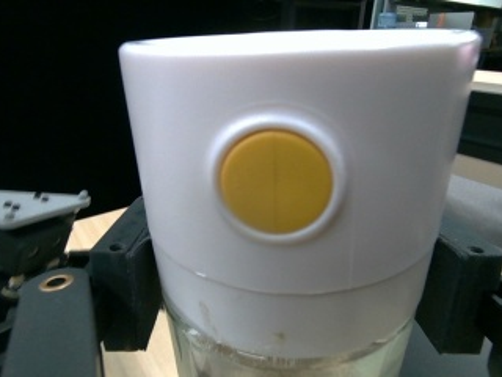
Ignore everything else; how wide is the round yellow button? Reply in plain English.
It measures about 1.7 cm.
